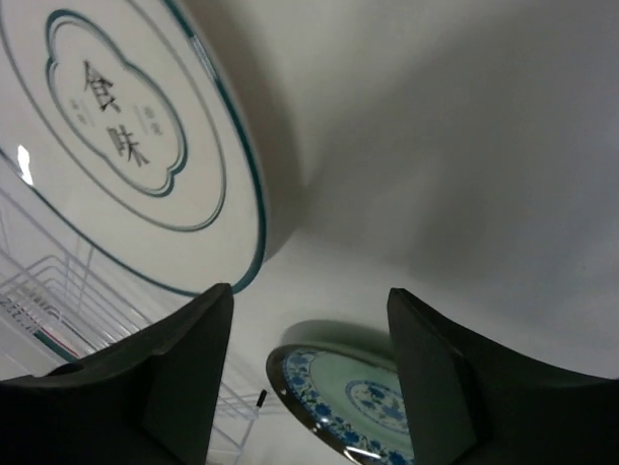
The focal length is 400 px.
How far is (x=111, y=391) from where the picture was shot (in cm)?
6.3

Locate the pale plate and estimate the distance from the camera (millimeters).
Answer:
(115, 142), 207 millimeters

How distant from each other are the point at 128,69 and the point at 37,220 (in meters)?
0.271

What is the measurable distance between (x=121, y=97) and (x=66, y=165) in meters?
0.104

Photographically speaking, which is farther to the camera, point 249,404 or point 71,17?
point 249,404

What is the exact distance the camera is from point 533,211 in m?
0.115

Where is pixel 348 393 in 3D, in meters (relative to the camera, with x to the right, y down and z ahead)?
(0.025, 0.102, 0.250)

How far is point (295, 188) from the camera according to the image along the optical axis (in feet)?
0.525

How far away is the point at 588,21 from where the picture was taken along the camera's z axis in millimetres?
82

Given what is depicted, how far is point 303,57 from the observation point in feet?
0.398

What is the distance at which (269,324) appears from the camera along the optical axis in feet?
0.827

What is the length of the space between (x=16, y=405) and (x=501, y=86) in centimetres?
11.2

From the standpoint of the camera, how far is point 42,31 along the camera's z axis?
0.589 feet

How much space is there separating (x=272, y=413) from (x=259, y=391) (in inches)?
1.53

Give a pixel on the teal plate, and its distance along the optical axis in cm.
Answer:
[358,396], 24.7 cm

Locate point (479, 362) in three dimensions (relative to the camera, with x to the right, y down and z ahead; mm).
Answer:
(33, 25, 76)

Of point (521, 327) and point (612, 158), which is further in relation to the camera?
point (521, 327)

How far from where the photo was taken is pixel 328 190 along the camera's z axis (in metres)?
0.151

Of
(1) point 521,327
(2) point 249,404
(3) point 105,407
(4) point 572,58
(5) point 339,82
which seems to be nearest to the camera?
(3) point 105,407
